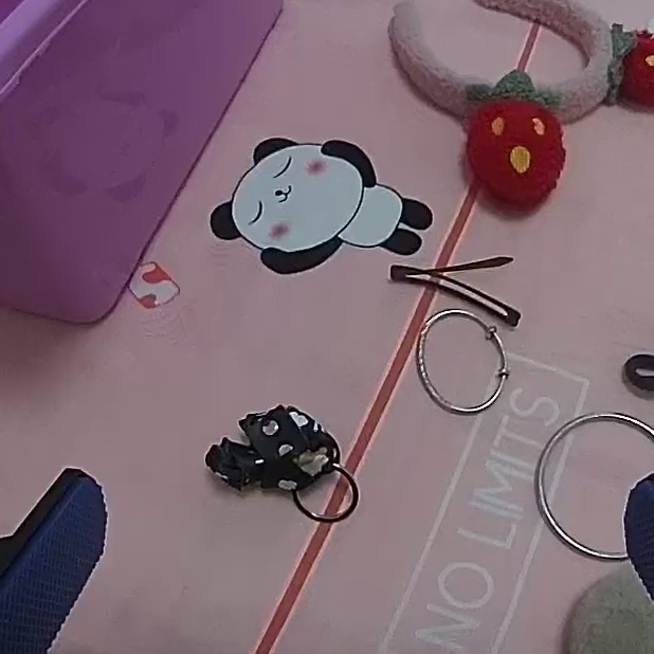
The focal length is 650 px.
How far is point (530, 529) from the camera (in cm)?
27.1
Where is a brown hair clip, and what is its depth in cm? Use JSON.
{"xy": [455, 286], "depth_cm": 33.4}
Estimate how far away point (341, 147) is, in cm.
38.7
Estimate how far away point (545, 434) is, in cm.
29.4
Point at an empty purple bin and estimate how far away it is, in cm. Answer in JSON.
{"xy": [16, 11], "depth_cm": 18.6}
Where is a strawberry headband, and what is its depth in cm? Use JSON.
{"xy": [534, 94], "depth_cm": 35.7}
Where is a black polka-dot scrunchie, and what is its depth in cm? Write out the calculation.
Location: (276, 461)
Opposite edges: (277, 490), (307, 415)
Size in the image = √((307 − 277)² + (490 − 415)²) = 81 px
Physical size ≈ 3.6 cm
Depth = focal length × physical size / size in the image = 650 × 3.6 / 81 = 28.9 cm
